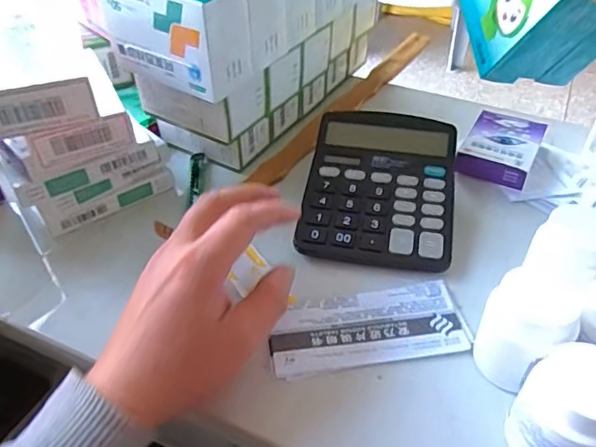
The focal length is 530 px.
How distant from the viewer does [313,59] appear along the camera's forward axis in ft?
1.573

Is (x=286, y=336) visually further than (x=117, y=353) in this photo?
Yes

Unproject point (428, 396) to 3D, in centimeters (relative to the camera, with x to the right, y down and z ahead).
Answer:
(7.9, 10.4, 31.5)

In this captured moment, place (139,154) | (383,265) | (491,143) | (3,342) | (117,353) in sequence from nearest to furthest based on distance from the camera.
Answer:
(117,353) → (383,265) → (139,154) → (491,143) → (3,342)

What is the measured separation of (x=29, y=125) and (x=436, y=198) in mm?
290

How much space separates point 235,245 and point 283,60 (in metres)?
0.201

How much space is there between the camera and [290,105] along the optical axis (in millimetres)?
514

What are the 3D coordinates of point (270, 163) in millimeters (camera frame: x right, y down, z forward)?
(-24, -54, 479)

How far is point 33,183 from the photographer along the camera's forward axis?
0.385 m

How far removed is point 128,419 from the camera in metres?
0.254

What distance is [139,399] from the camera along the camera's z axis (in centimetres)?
25.7

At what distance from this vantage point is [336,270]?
380mm

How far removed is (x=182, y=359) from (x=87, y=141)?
0.175 metres

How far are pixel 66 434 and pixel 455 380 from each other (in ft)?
0.713

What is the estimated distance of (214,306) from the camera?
27.9 centimetres

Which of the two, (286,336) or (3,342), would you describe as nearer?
(286,336)

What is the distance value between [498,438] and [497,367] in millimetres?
40

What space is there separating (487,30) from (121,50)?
26.4 cm

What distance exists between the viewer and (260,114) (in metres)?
0.441

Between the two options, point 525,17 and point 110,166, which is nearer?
point 525,17

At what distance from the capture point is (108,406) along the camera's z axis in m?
0.256

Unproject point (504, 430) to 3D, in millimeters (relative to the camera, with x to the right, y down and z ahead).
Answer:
(116, 117, 291)

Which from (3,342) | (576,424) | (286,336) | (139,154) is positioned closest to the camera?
(576,424)
